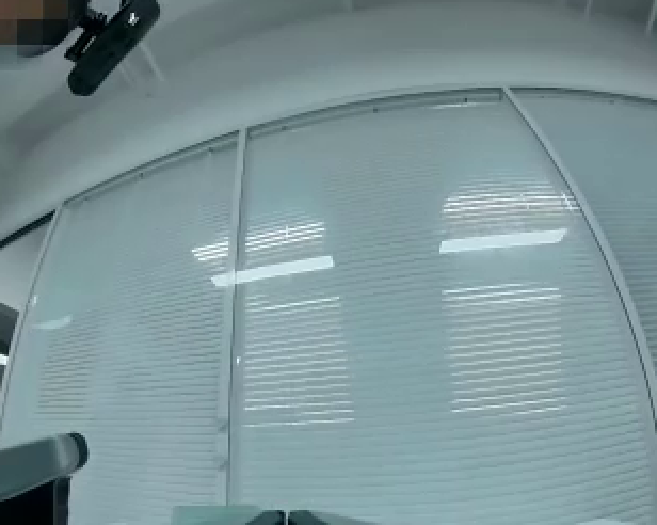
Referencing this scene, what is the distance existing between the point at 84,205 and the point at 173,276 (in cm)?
91.7

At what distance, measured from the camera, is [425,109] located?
4.290 ft

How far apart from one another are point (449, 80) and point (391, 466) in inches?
59.45

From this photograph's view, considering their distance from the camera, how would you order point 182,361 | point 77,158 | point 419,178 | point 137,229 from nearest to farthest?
1. point 182,361
2. point 419,178
3. point 137,229
4. point 77,158

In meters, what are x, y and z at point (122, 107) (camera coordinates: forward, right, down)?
(1.969, -1.361, -1.151)

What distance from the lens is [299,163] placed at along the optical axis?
4.063 ft

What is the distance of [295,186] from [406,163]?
391 mm

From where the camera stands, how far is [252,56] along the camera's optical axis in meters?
1.871

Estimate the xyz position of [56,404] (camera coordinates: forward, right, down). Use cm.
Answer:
(83.5, -98.6, 45.7)

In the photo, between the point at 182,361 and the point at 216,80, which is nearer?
the point at 182,361

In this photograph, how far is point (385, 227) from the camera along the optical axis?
3.266 feet

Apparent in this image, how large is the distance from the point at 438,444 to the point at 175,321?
83.8 cm

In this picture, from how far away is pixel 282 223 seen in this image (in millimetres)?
1081

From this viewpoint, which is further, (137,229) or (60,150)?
(60,150)

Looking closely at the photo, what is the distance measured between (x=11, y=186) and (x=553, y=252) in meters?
3.381

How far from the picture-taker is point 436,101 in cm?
132.9

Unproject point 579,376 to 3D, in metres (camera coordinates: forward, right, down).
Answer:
(0.658, 0.624, 0.238)

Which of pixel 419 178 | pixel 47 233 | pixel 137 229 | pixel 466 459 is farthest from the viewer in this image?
pixel 47 233

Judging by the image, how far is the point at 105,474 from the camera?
2.211 feet

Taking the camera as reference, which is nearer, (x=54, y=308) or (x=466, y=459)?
(x=466, y=459)

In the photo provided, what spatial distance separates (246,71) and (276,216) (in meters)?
1.189

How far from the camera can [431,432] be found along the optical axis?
64.9cm

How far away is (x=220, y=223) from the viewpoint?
1.142m
